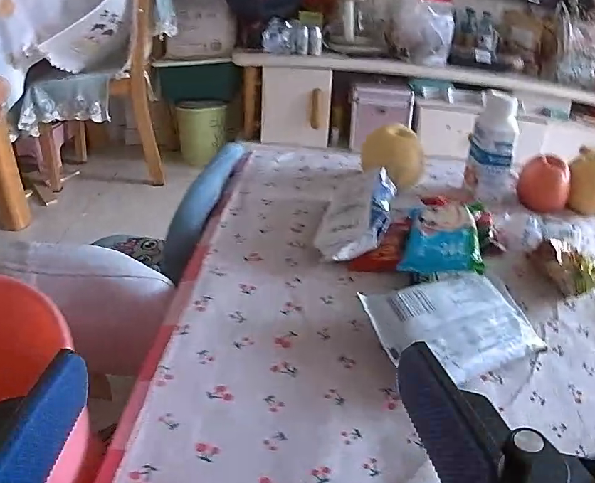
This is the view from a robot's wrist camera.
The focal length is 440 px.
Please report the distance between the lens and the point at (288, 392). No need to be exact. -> 27 centimetres
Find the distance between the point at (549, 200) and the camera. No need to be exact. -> 48 centimetres
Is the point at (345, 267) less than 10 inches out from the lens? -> no
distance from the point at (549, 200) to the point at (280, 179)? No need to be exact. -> 35 centimetres
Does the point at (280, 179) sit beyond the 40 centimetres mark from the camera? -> yes
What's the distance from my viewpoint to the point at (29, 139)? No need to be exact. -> 139 centimetres
